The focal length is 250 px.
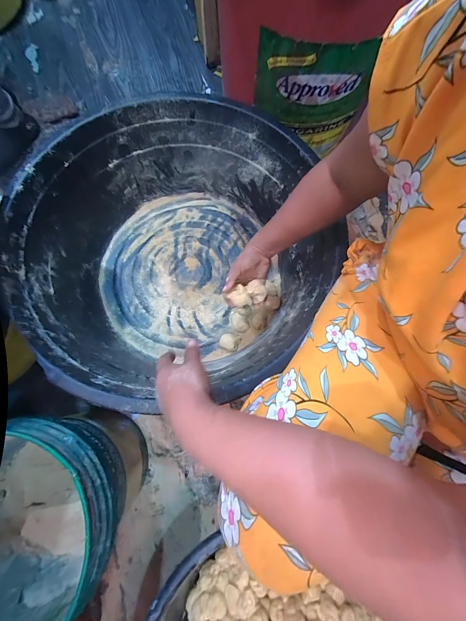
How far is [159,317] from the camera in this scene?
723 mm

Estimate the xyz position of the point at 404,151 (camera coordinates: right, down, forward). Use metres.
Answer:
(0.133, -0.124, 0.192)

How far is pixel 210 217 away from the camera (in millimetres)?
798

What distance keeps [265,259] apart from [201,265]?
284 millimetres

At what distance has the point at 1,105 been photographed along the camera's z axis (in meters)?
0.757

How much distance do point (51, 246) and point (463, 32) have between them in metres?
0.723

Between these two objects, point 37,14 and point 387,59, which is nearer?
point 387,59

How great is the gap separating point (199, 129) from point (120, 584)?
3.540 feet

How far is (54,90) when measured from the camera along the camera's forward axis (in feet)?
3.198

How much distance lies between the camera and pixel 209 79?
92.7 centimetres

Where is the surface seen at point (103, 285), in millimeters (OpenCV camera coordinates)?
(-382, -78, 747)

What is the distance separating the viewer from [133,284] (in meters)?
0.741

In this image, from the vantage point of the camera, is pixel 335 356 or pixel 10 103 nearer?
pixel 335 356

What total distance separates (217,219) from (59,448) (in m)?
0.677

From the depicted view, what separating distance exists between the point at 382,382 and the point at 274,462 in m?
0.147

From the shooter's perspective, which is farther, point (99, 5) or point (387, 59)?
point (99, 5)

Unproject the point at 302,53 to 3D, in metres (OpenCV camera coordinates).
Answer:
(0.125, -0.467, 0.440)

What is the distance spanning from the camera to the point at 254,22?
1.653 ft

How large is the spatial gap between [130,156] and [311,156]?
0.472 metres

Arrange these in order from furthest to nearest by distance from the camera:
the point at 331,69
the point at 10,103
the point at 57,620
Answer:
the point at 10,103, the point at 331,69, the point at 57,620

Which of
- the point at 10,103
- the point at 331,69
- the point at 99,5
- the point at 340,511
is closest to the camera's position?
the point at 340,511

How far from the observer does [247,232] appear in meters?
0.788

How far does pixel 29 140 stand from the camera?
918 mm
